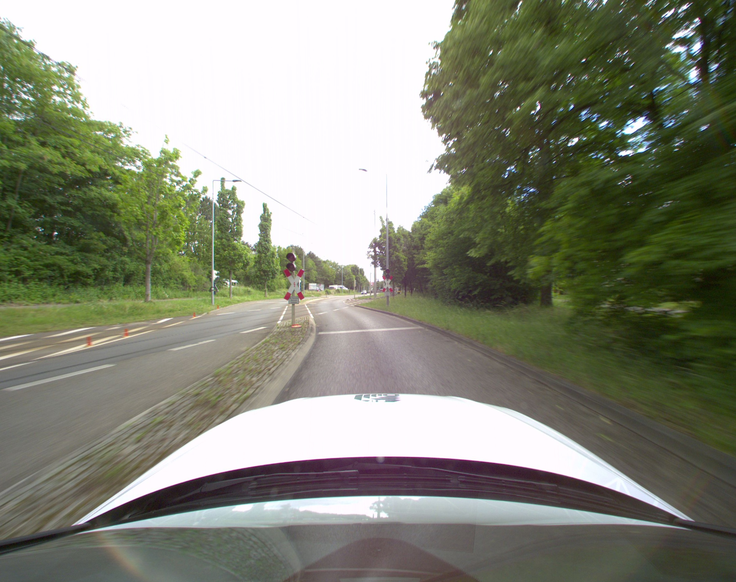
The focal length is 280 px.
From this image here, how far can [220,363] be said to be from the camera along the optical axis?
19.8 ft

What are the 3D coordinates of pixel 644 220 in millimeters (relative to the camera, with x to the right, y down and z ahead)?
(3556, -896, 3614)

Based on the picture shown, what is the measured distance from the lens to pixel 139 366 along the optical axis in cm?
591

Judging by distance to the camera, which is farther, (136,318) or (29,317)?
(136,318)

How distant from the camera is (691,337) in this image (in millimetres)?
3501

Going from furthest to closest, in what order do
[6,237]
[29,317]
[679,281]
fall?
[6,237], [29,317], [679,281]

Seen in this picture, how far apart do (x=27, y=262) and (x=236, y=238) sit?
1596cm

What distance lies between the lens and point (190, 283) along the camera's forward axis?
30.2m

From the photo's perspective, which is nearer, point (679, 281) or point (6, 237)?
point (679, 281)

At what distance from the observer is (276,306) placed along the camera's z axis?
25.8m

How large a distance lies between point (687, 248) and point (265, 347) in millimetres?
7404

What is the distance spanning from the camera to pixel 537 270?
462cm

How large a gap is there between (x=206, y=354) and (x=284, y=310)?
1448 centimetres

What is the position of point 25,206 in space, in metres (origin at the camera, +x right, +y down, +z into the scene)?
(-19.64, -4.61, 15.54)

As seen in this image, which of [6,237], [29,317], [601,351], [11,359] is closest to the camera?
[601,351]

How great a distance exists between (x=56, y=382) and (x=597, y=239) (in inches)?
374

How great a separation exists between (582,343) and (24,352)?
1346 cm

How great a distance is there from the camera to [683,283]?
12.6 feet

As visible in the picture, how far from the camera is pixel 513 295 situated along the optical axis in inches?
622

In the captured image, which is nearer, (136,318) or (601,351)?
(601,351)

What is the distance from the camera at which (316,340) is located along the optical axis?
28.6ft

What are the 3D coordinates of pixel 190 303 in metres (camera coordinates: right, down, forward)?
(-12.87, 1.01, 19.45)

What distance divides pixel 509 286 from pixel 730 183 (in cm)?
1294
